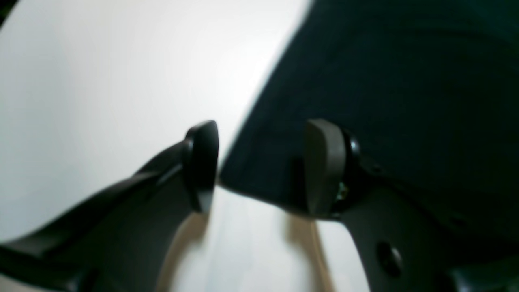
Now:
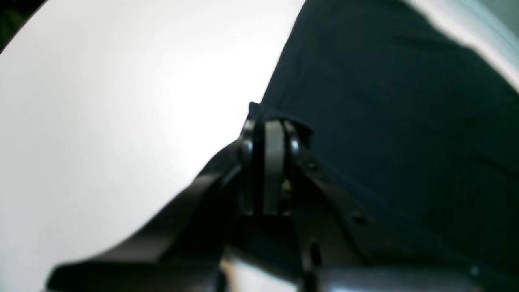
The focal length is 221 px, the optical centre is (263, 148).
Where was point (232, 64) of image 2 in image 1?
out of view
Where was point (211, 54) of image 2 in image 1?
out of view
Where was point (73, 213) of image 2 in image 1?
[176, 23]
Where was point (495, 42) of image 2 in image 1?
out of view
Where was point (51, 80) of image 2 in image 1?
out of view
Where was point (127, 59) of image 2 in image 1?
out of view
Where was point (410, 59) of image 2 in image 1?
out of view
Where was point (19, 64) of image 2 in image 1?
out of view
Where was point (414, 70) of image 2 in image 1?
out of view
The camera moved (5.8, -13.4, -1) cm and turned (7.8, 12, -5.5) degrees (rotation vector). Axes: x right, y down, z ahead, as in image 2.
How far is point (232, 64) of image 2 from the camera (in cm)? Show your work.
Match in image 1: out of view, so can't triangulate
Depth by eye ≈ 25.5 cm
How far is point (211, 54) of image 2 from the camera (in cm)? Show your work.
Match in image 1: out of view, so can't triangulate
Depth by eye ≈ 25.5 cm
